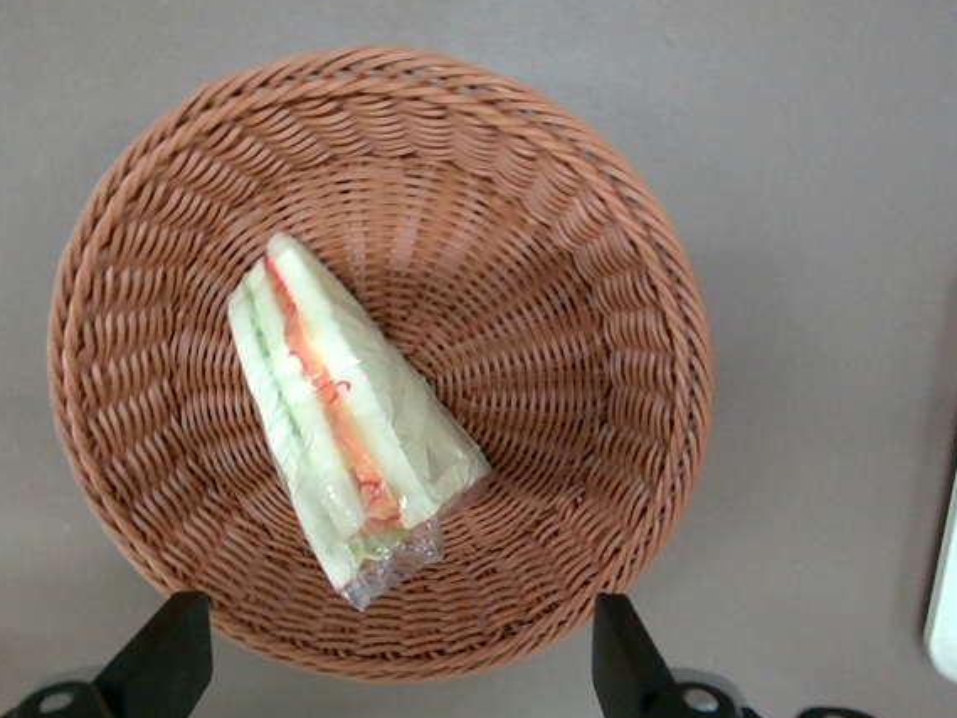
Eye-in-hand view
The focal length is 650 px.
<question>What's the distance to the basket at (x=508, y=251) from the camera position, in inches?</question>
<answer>I'd say 12.0 inches.</answer>
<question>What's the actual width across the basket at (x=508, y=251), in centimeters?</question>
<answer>Around 28.5 centimeters, I'd say.</answer>
